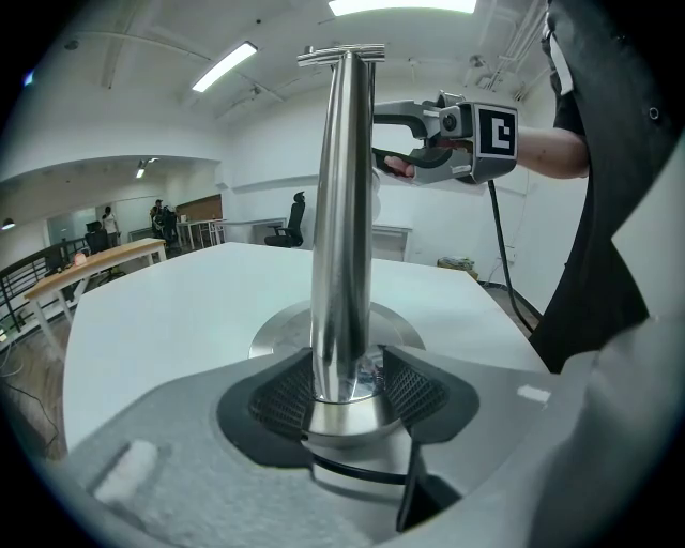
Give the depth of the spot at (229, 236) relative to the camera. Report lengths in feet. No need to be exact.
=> 11 feet
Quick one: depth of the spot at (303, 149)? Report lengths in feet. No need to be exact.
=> 7 feet
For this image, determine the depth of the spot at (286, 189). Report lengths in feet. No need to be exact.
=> 9 feet
